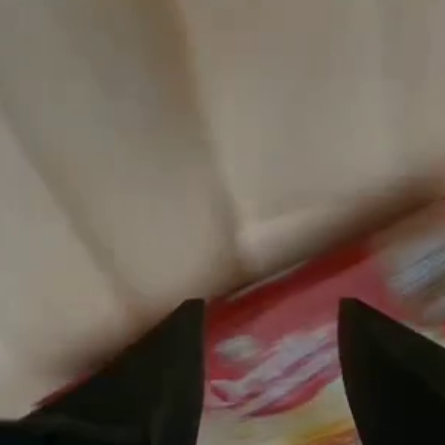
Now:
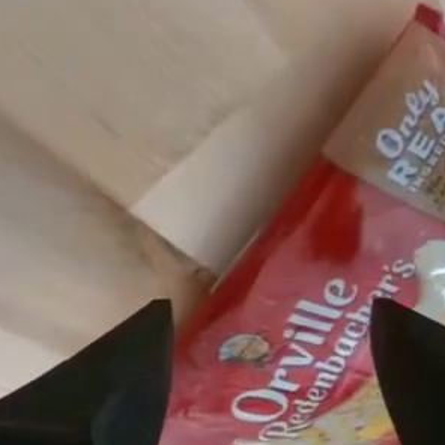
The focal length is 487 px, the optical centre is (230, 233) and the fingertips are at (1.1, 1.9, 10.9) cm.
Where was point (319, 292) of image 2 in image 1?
[308, 331]
